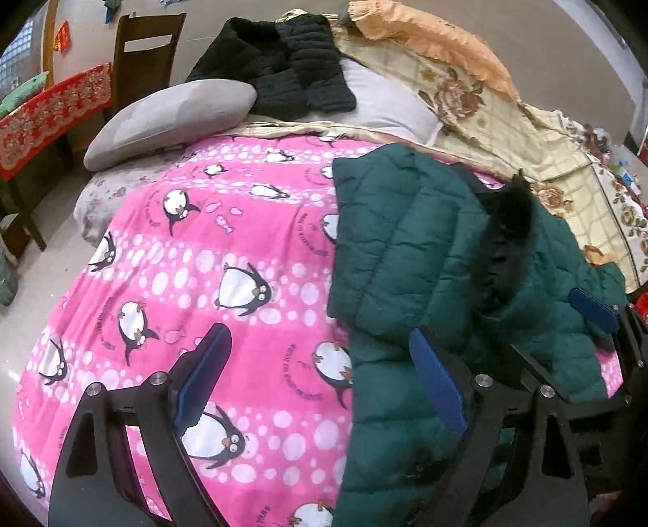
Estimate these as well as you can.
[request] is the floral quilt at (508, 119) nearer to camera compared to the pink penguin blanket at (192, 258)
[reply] no
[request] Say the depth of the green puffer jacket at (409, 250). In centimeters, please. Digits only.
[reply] 18.8
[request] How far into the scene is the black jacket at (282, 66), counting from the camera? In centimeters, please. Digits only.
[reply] 52.9
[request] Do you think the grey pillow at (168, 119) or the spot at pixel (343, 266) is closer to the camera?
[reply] spot at pixel (343, 266)
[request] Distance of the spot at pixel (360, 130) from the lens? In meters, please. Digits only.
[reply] 0.450
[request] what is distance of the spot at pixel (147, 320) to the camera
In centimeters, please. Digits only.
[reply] 18.6
